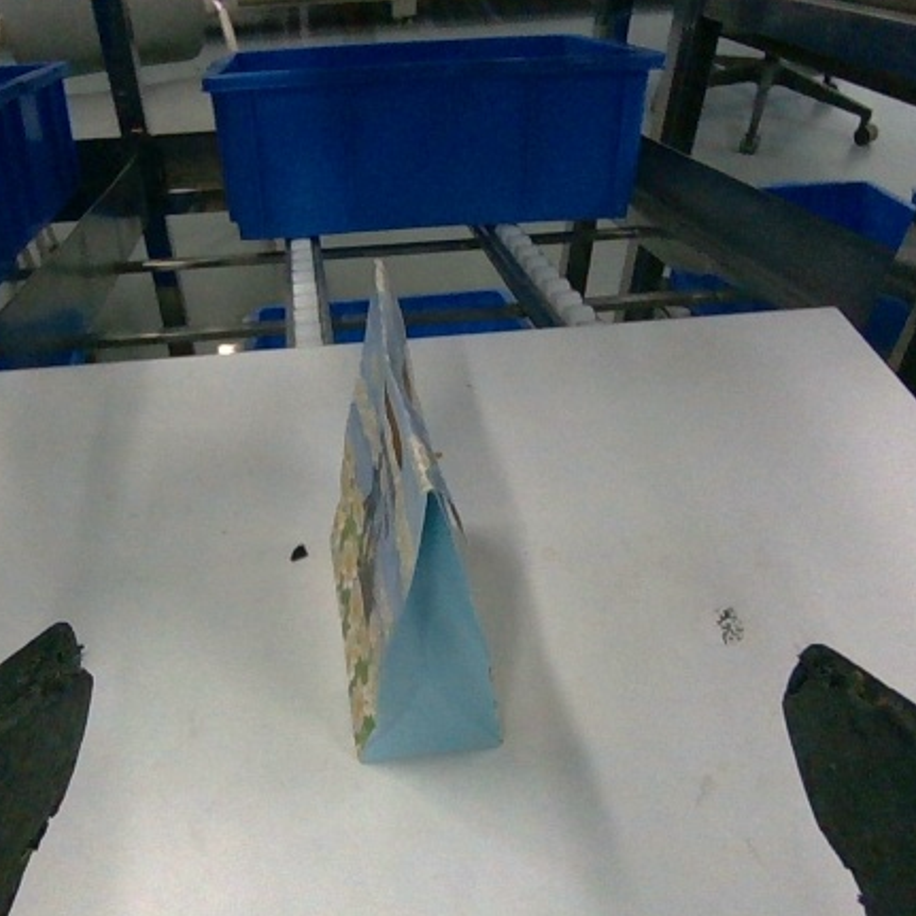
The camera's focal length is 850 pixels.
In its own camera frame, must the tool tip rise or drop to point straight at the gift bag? down
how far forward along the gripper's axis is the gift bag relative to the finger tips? 5.9 in
